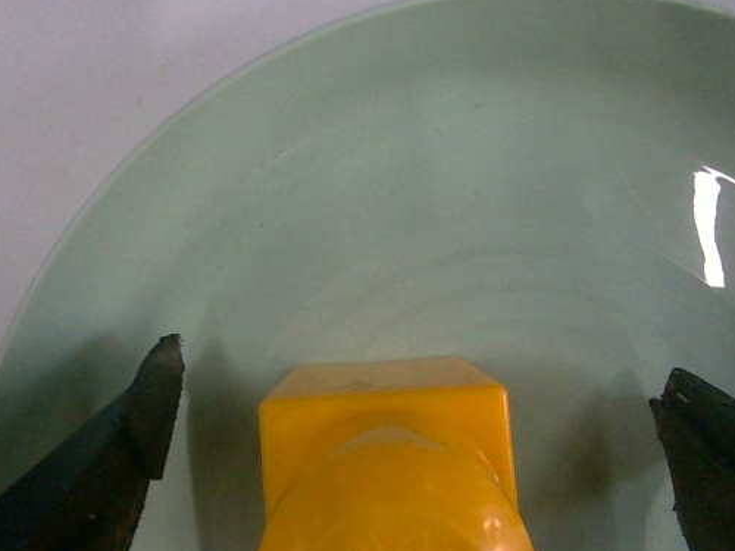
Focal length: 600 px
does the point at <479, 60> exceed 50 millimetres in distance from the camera yes
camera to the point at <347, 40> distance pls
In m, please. around 0.096 metres
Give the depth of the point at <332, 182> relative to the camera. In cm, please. around 11.0 centimetres
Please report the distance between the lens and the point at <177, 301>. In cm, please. around 10.8 centimetres
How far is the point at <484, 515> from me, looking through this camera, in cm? around 6.7 centimetres
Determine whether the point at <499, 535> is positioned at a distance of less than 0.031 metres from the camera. no
